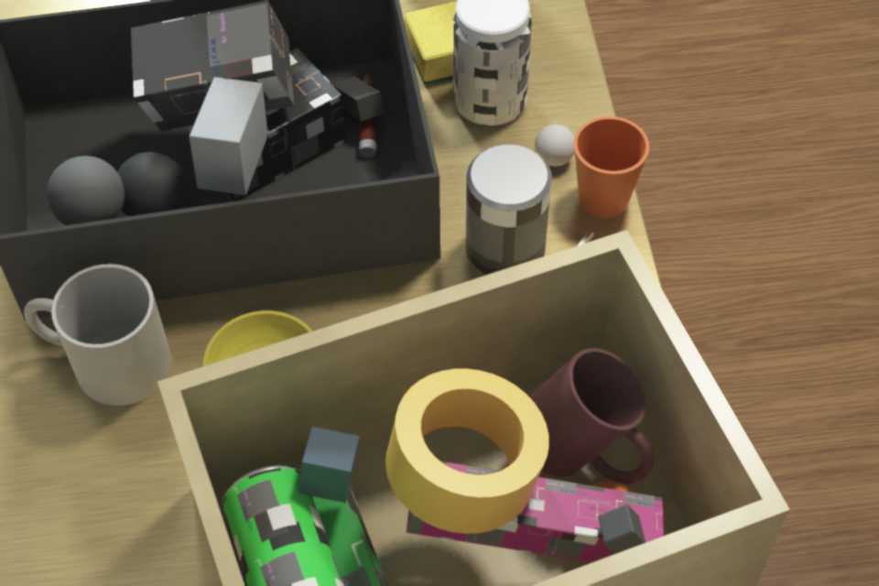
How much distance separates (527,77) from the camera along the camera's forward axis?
1.39 meters

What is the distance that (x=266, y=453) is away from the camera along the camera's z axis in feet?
3.81

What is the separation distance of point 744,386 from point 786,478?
0.16 metres

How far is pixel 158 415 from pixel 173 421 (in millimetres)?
205

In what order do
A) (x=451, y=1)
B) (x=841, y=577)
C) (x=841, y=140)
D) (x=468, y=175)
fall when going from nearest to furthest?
(x=468, y=175)
(x=451, y=1)
(x=841, y=577)
(x=841, y=140)

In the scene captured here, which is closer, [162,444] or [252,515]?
[252,515]

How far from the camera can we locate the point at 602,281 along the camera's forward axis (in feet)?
3.75

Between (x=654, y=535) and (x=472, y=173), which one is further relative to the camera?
(x=472, y=173)

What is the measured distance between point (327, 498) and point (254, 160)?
1.129 ft

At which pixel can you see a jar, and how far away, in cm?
(491, 59), 132.8 cm

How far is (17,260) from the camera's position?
1.21 metres

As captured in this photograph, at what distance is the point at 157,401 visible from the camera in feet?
4.05

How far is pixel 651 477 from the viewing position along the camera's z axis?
1.19 m

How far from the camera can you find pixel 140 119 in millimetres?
1415

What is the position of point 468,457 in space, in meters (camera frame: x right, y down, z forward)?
(0.024, 0.138, 1.197)

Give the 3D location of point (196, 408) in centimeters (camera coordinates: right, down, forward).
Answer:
(-18.2, 8.7, 106.9)

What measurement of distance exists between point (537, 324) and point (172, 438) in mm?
326

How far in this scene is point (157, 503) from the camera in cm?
117.9

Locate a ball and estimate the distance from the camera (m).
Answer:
(152, 184), 1.277 m
